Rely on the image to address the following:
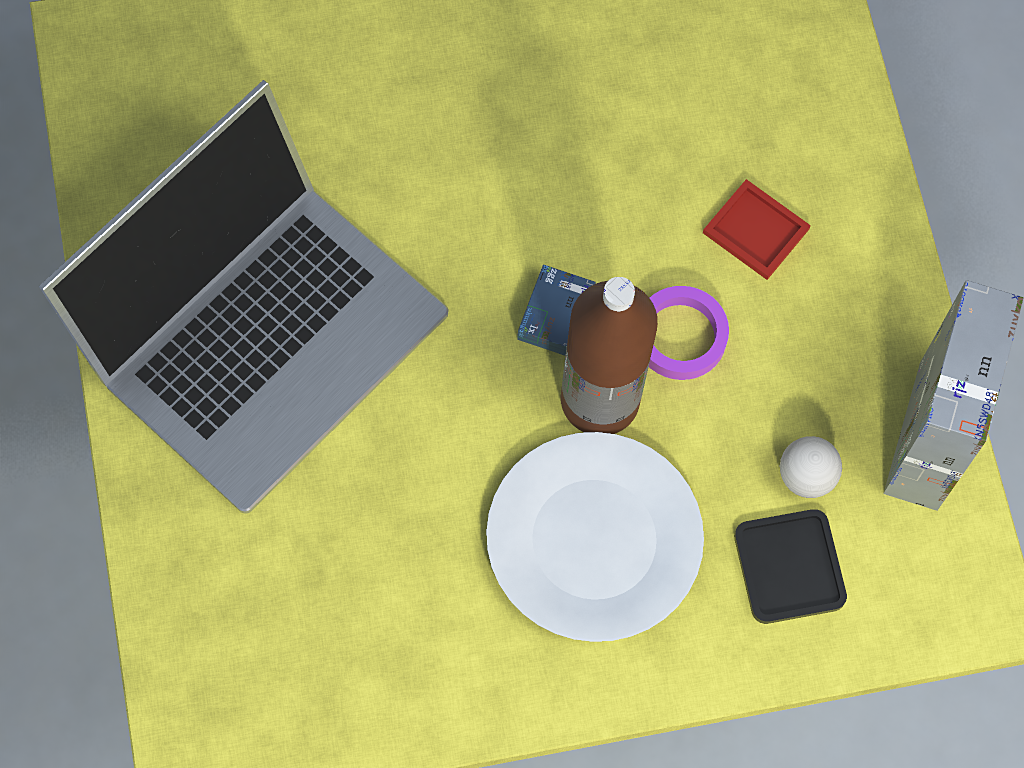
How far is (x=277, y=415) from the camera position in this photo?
2.42 metres

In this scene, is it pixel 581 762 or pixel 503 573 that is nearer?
pixel 503 573

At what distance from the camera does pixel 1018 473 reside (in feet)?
11.13

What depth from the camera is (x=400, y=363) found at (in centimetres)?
245.3

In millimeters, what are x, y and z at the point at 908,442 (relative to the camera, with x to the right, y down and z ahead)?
(414, 61, 2312)

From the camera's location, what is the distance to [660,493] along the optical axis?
2.40m

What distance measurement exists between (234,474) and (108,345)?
0.637 ft

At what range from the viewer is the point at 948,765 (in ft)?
10.62

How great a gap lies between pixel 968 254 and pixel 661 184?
1.12 m

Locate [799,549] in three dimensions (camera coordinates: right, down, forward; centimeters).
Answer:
(31.0, 17.8, 238.9)

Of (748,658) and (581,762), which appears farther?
(581,762)

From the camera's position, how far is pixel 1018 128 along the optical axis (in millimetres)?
3595

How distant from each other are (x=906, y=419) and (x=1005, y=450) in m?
1.04

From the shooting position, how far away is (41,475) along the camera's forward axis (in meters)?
3.36

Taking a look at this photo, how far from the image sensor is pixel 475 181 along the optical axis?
8.311 ft

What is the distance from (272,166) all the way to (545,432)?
0.42 m

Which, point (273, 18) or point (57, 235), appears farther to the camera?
point (57, 235)
